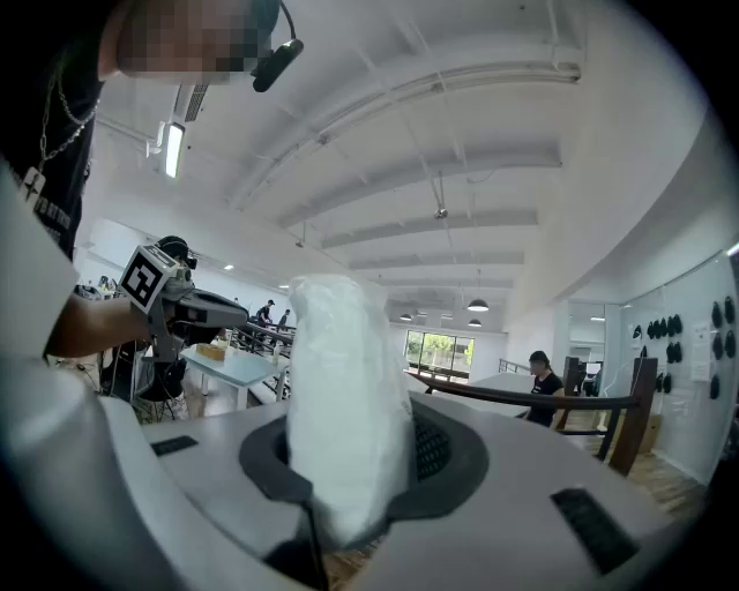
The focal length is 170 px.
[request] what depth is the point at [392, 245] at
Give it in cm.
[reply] 450.8 cm, roughly.
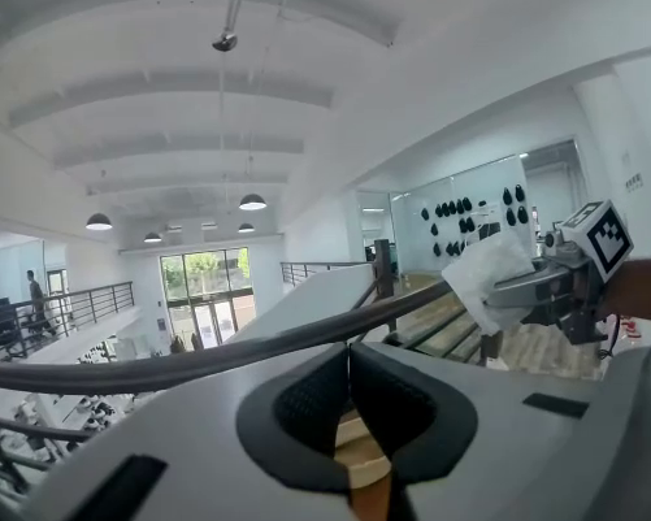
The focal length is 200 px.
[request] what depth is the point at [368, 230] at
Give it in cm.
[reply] 417.3 cm, roughly.
